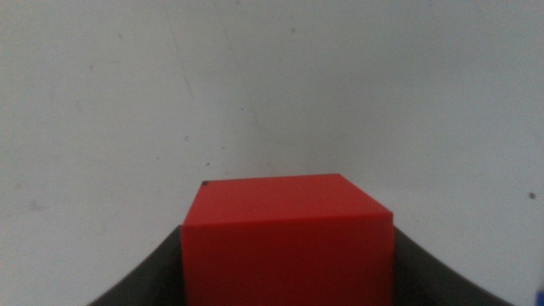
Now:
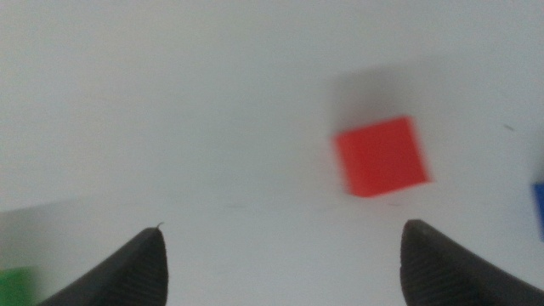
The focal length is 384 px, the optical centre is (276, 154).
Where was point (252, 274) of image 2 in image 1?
out of view
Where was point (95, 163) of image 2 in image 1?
out of view
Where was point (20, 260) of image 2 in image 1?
out of view
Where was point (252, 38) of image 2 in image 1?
out of view
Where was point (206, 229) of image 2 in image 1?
out of view
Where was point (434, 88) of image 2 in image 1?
[415, 90]
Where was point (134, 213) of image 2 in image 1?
out of view
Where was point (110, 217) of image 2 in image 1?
out of view
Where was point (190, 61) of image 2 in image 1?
out of view
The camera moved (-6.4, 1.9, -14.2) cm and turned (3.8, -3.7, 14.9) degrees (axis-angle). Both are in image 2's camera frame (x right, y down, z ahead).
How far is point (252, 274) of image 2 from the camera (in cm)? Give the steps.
In image 1: out of view, so can't triangulate
Estimated depth ≈ 32.0 cm
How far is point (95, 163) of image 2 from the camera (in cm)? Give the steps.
In image 1: out of view, so can't triangulate
Estimated depth ≈ 32.2 cm
